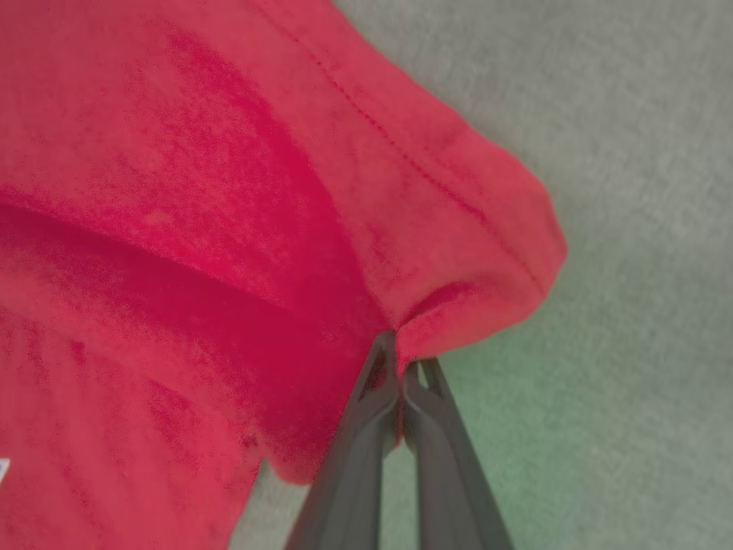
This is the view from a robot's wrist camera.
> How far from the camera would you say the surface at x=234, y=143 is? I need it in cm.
I'd say 11.7 centimeters.
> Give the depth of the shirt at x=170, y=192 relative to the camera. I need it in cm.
I'd estimate 11.7 centimeters.
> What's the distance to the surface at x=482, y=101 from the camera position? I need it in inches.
About 4.6 inches from the camera.
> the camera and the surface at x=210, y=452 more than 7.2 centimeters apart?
Yes.
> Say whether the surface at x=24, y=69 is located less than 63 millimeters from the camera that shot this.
No.
